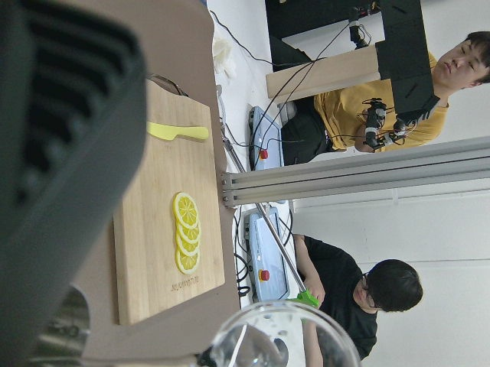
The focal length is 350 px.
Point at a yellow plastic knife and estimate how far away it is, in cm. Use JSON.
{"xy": [164, 131], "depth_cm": 52.8}
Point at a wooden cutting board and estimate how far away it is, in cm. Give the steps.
Pixel: (179, 164)
Edge pixels: (159, 86), (172, 306)
Size in the image = √((172 - 159)² + (306 - 86)²) = 220 px
True size ≈ 32.4 cm
Distance from the camera = focal length × true size / size in the image = 350 × 32.4 / 220 = 51.5 cm
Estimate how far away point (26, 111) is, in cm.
8.7
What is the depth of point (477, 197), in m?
2.16
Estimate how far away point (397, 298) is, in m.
1.36
